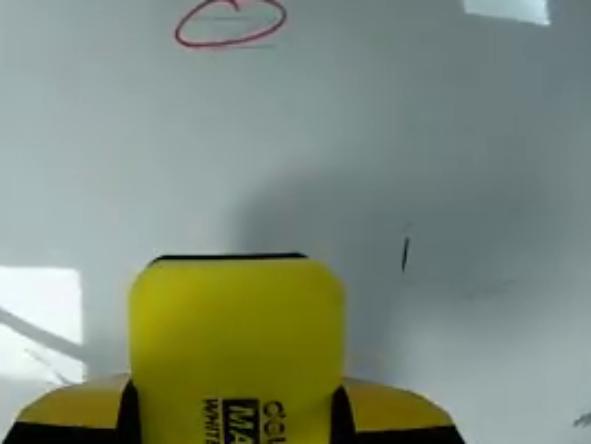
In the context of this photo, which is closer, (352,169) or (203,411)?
(203,411)

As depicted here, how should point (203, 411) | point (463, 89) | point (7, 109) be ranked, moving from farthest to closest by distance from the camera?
point (463, 89) > point (7, 109) > point (203, 411)

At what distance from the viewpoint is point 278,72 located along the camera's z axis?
0.170m

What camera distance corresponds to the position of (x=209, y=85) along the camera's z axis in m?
0.167

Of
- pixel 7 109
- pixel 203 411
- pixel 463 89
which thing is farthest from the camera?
pixel 463 89

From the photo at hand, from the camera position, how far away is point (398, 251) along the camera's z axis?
0.177 metres

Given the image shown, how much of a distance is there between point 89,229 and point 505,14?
0.198 m

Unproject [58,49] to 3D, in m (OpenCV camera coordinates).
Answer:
(-0.093, -0.068, 0.159)

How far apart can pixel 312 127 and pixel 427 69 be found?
0.054 metres

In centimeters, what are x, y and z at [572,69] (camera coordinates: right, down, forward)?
(13.4, -6.8, 18.6)

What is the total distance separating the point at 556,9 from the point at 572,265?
12.0cm

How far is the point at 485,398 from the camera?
0.606ft

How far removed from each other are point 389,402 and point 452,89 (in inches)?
5.19

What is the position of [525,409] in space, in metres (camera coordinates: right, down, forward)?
(0.109, 0.088, 0.188)

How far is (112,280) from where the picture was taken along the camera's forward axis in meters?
0.165

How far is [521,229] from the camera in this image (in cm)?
18.4

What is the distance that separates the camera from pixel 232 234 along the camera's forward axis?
0.556ft

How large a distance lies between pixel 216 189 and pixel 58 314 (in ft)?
0.259

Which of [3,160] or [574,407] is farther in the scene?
[574,407]

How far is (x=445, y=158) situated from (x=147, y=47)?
12.4 centimetres

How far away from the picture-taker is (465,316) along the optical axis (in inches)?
7.16

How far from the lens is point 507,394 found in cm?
18.6

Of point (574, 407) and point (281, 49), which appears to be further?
point (574, 407)
